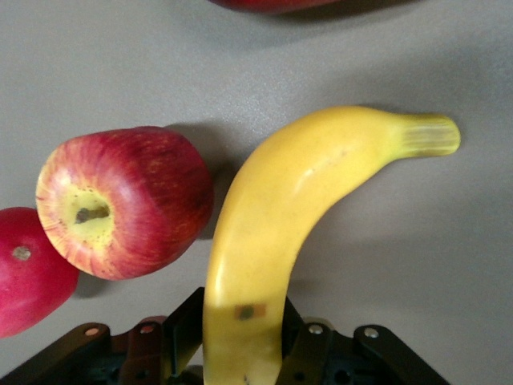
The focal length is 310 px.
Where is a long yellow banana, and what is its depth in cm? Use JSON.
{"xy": [316, 160], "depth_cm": 11.3}
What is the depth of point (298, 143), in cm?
11.5
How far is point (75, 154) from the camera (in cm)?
11.9
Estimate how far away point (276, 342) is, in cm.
12.8
